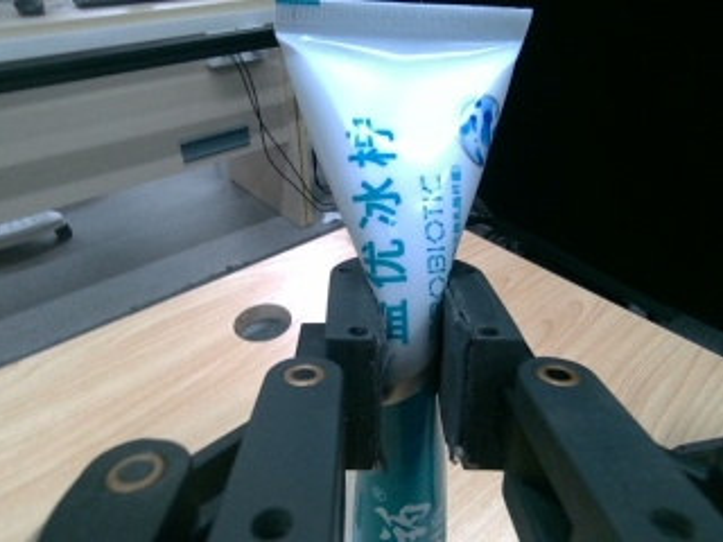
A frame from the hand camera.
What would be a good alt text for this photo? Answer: A black robotic gripper holds a white and teal tube with Chinese lettering above a light wooden desk.
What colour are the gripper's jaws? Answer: The gripper's jaws are black.
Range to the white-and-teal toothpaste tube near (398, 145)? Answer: 0.084m
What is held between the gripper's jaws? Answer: A toothpaste-like tube
